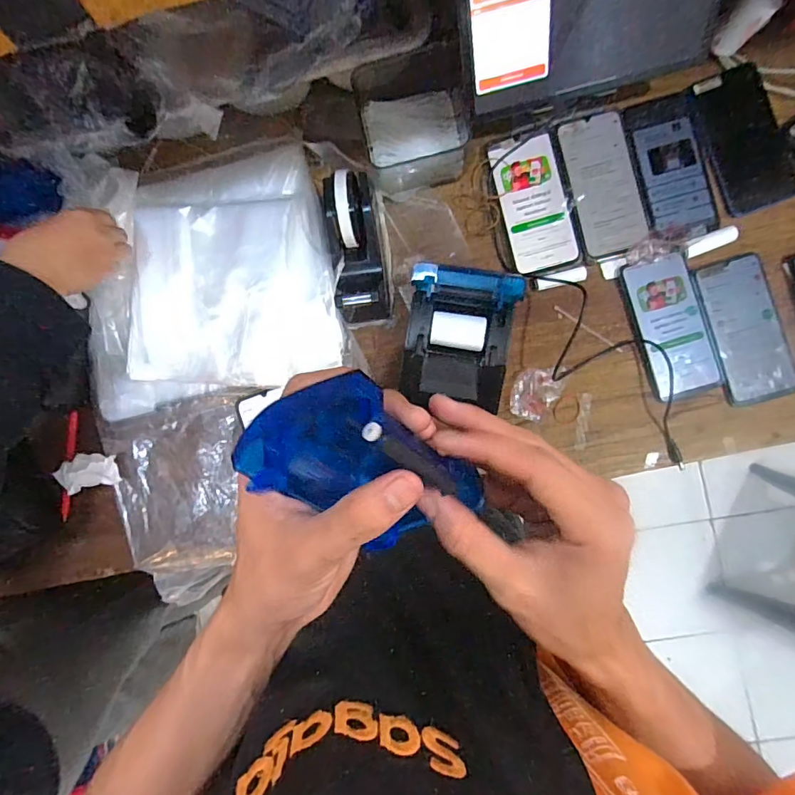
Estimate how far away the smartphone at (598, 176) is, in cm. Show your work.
Opposite edges: (585, 120), (621, 253)
Physical size across the view ≈ 16.2 cm
Size in the image = √((621 − 585)² + (253 − 120)²) = 138 px
Focal length ≈ 460 px
Depth = focal length × physical size ÷ size in the image = 460 × 16.2 ÷ 138 = 54.0 cm
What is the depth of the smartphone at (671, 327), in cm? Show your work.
Opposite edges: (644, 263), (686, 397)
Physical size across the view ≈ 16.3 cm
Size in the image = √((686 − 644)² + (397 − 263)²) = 140 px
Depth = focal length × physical size ÷ size in the image = 460 × 16.3 ÷ 140 = 53.6 cm
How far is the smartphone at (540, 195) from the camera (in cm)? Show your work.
Opposite edges: (518, 140), (551, 276)
Physical size across the view ≈ 16.6 cm
Size in the image = √((551 − 518)² + (276 − 140)²) = 140 px
Depth = focal length × physical size ÷ size in the image = 460 × 16.6 ÷ 140 = 54.5 cm
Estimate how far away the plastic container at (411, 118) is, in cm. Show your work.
Opposite edges: (404, 55), (430, 187)
Physical size across the view ≈ 15.4 cm
Size in the image = √((430 − 404)² + (187 − 55)²) = 135 px
Depth = focal length × physical size ÷ size in the image = 460 × 15.4 ÷ 135 = 52.5 cm
